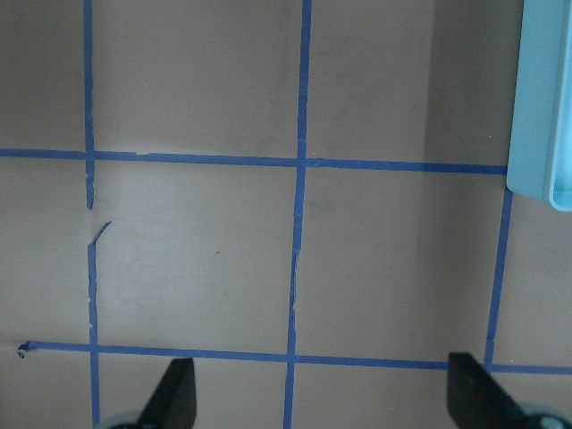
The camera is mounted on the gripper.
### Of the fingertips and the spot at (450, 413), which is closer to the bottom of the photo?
the spot at (450, 413)

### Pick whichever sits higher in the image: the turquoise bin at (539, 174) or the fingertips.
the turquoise bin at (539, 174)

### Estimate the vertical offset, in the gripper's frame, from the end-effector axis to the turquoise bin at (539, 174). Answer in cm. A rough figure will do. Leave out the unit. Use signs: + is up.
7

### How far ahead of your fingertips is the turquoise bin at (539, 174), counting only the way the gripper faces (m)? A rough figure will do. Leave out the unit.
0.24

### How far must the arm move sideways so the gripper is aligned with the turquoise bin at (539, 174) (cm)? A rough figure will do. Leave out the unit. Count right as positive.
23

